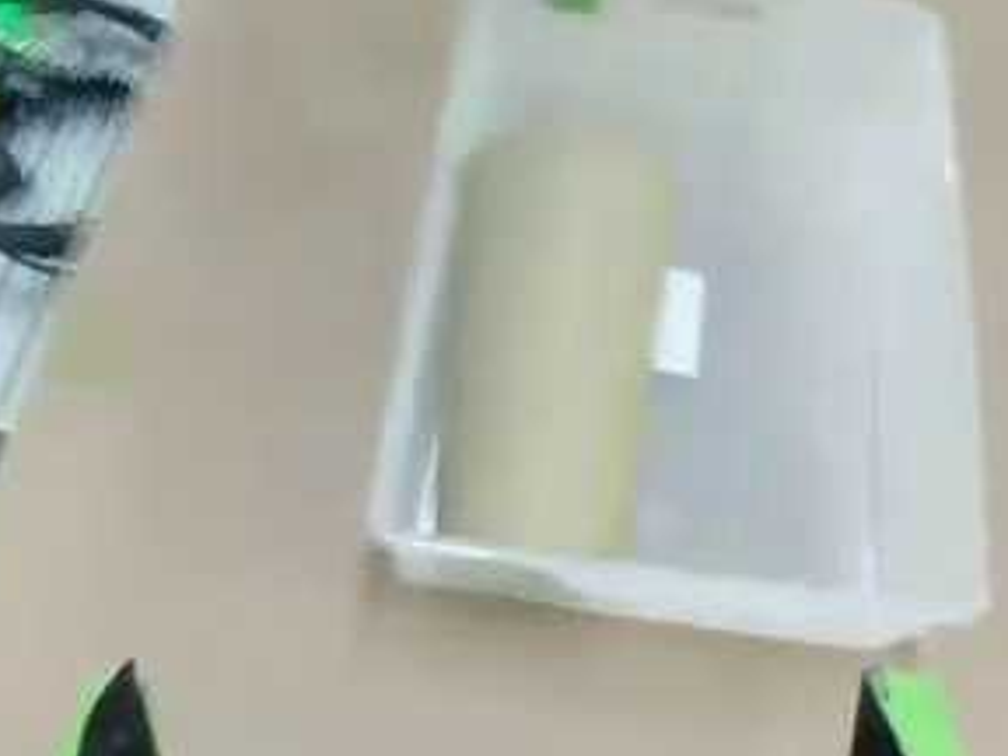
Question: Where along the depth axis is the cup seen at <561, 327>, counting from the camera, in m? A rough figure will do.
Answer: Around 0.44 m.

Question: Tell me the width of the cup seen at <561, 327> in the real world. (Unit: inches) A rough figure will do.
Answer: Maybe 3 in.

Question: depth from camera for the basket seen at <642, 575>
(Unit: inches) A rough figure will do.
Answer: I'd estimate 16 in.

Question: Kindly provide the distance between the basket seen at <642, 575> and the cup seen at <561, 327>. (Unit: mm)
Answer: Approximately 92 mm.

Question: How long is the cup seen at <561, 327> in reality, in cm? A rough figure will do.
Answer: Probably 15 cm.

